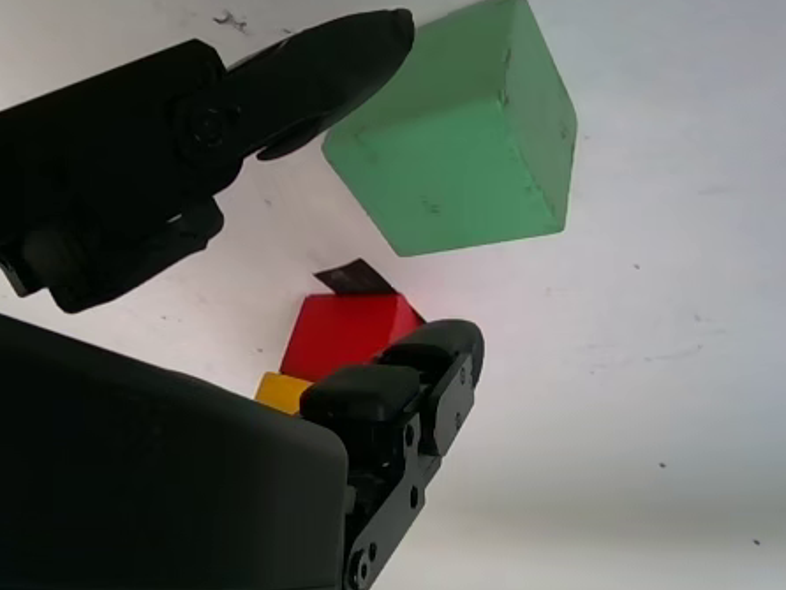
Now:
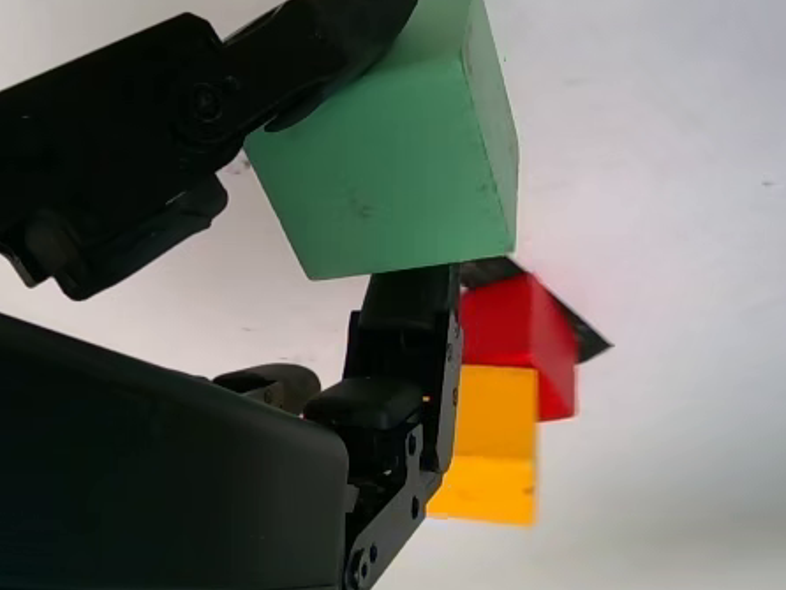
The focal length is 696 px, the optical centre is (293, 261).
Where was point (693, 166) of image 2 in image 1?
[570, 237]
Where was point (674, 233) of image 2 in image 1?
[541, 288]
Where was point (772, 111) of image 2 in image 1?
[653, 207]
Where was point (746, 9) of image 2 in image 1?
[648, 110]
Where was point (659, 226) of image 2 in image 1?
[529, 280]
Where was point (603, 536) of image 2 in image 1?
[441, 500]
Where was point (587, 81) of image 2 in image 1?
hidden
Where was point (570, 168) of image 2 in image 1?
hidden
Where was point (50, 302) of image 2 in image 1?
out of view
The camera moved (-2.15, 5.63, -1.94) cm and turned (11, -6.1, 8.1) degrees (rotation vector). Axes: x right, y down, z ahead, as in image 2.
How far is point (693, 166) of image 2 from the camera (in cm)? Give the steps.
Match in image 1: (570, 237)
Lens distortion: small
Corrected for the turn = (570, 237) rotated by (-11, 6.1, -8.1) degrees = (665, 327)
Parallax in y = 327 − 166 = 161 px
Pixels from centre = 327 − 261 = 66 px
Depth = (focal length × move down − pixels from centre × move ahead) / parallax = (696 × 5.63 − 66 × (-1.94)) / 161 = (3918.48 − (-128.04)) / 161 = 4046.52 / 161 = 25.1 cm
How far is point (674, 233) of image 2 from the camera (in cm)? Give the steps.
Match in image 1: (541, 288)
Lens distortion: small
Corrected for the turn = (541, 288) rotated by (-11, 6.1, -8.1) degrees = (646, 385)
Parallax in y = 385 − 233 = 152 px
Pixels from centre = 385 − 261 = 124 px
Depth = (focal length × move down − pixels from centre × move ahead) / parallax = (696 × 5.63 − 124 × (-1.94)) / 152 = (3918.48 − (-240.56)) / 152 = 4159.04 / 152 = 27.4 cm
